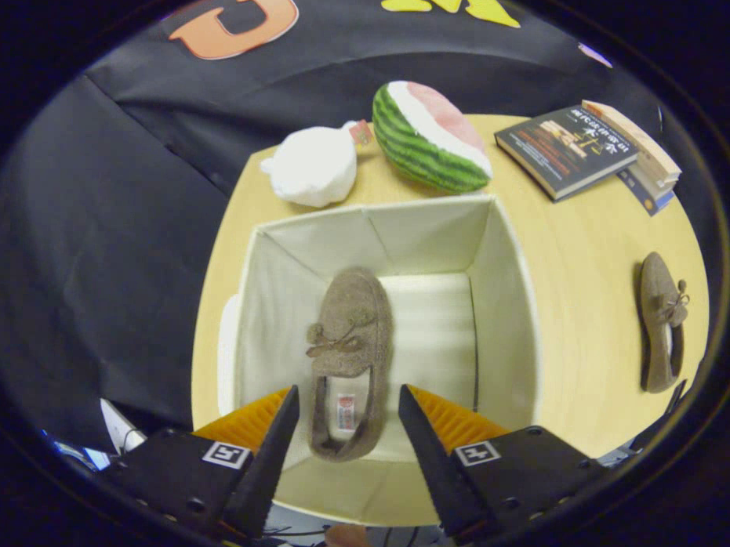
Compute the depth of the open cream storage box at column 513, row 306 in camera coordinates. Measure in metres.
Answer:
0.147 metres.
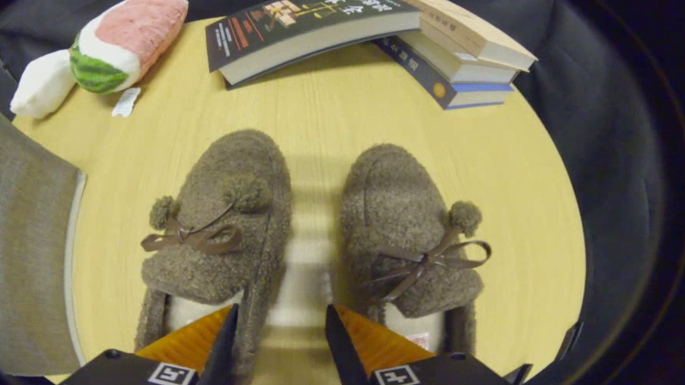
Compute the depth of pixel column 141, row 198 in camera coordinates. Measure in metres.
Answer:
0.173 metres.
